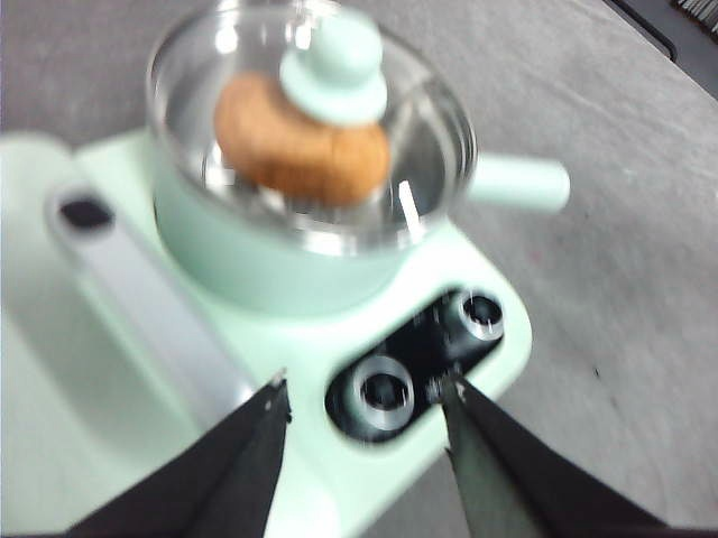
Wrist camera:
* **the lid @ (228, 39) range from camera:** 25.1 centimeters
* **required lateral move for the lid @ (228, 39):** left
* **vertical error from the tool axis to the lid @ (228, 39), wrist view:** 8.9 centimeters up
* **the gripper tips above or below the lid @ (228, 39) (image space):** below
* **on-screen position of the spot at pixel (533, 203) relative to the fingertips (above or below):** above
